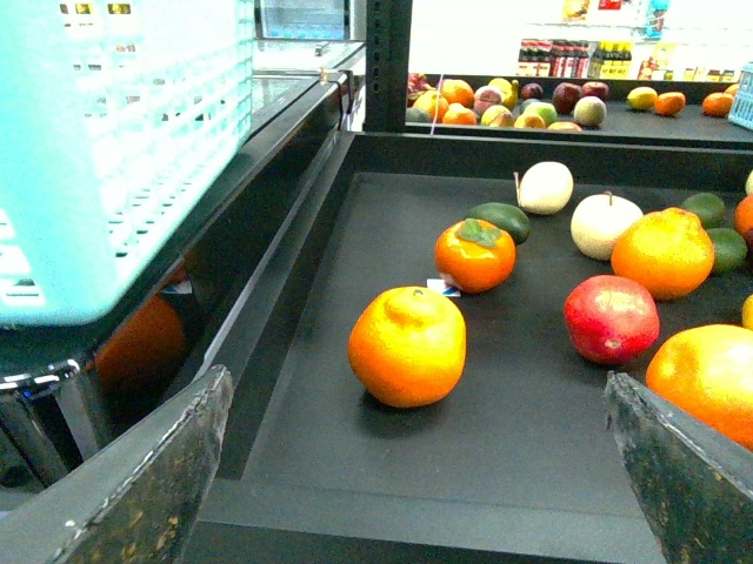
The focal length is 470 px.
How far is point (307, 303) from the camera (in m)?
0.532
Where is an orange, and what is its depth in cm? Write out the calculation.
Pixel: (408, 344)
Opposite edges: (407, 287), (407, 408)
Apparent size = 408 - 287 = 121 px
True size ≈ 10.0 cm
Depth = focal length * true size / apparent size = 470 * 10.0 / 121 = 38.8 cm
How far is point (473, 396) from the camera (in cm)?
41.7
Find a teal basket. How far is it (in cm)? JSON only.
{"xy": [119, 153], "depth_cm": 21.6}
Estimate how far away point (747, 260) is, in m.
0.649
